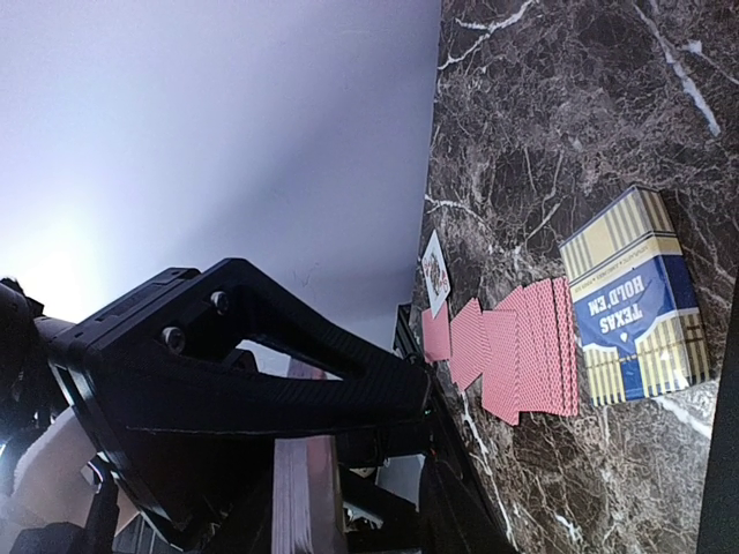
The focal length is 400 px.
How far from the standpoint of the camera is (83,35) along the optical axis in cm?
36.4

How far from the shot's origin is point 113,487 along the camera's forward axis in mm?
99

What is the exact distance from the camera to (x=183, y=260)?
549 mm

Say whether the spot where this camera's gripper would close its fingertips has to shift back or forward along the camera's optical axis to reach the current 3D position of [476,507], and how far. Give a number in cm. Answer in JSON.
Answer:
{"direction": "back", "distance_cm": 2.5}

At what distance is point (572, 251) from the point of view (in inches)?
7.48

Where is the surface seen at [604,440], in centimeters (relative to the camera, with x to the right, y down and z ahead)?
(13.7, 9.1, 18.0)

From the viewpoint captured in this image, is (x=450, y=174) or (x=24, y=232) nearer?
(x=450, y=174)

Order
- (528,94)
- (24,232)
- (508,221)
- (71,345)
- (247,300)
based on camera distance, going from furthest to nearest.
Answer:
(24,232), (508,221), (528,94), (247,300), (71,345)

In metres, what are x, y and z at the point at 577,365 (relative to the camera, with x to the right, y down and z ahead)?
(0.131, 0.053, 0.210)

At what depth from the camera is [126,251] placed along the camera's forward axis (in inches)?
20.81

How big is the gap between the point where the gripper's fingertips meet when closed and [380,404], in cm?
2.3

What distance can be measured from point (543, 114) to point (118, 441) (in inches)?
11.27

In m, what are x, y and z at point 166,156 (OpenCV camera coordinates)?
(-0.257, -0.162, 0.469)

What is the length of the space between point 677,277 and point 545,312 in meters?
0.116

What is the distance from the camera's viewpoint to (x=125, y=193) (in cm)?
48.5

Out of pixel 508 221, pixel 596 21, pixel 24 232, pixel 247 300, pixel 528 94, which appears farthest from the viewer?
pixel 24 232

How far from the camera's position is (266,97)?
0.450 meters

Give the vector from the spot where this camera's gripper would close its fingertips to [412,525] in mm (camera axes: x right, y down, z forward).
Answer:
(17, 26, 14)

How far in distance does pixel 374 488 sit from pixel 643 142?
7.69 inches

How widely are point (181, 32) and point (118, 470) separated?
1.610 ft

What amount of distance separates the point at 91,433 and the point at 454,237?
36.6 centimetres

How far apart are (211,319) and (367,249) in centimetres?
47.3

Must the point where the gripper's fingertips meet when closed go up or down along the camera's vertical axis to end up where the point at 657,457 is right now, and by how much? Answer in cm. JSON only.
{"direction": "down", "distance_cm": 3.5}

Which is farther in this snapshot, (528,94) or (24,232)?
(24,232)

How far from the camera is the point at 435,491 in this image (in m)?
0.081

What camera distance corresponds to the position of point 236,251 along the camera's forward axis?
553mm
